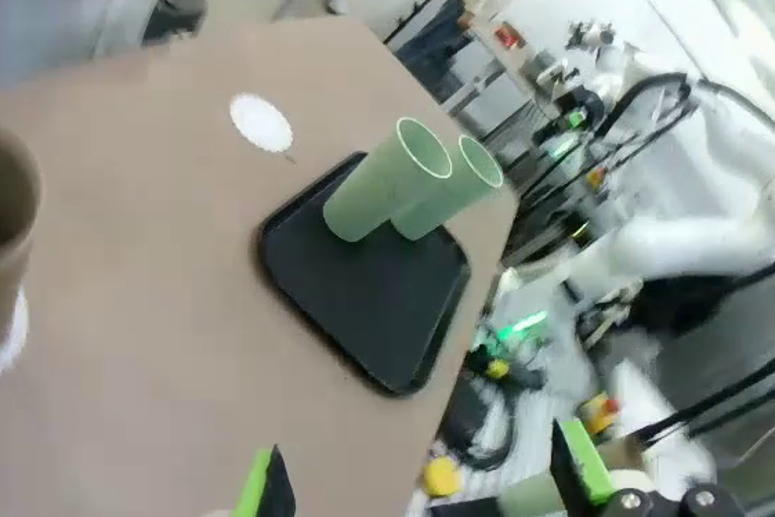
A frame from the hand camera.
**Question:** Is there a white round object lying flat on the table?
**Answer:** Yes, there is.

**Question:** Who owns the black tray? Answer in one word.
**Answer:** Unknown

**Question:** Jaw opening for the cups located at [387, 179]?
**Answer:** ~7.0 cm

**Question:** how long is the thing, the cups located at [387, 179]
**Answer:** ~16.2 cm

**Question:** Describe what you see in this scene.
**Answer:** A tilted view shows a brown tabletop with a black tray holding two pale green cups, and a white disc lying nearby. A brown cup is partly visible at the left edge, and black and bright green gripper fingers show at the bottom. Beyond the table is a cluttered workspace with white robot arms, black cables and glowing green lights.

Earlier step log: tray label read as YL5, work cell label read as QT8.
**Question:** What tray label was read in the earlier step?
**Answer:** The tray label was read as YL5.

